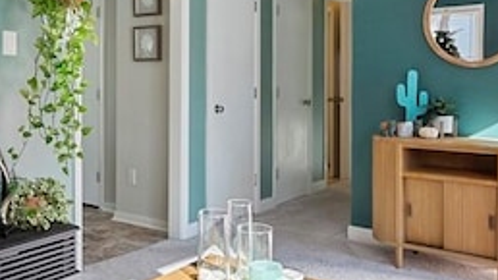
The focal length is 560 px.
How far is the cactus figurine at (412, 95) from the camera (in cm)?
366.4
